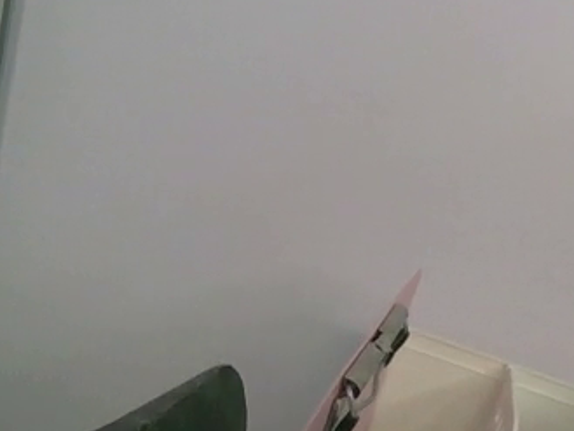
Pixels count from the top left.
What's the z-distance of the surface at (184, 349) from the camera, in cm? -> 53.9 centimetres
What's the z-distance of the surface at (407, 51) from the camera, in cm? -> 45.4 centimetres
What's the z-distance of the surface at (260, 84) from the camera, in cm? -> 47.7 centimetres
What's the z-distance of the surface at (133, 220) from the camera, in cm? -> 51.8 centimetres
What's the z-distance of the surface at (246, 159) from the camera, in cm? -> 49.3 centimetres
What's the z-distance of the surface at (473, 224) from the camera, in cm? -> 47.6 centimetres
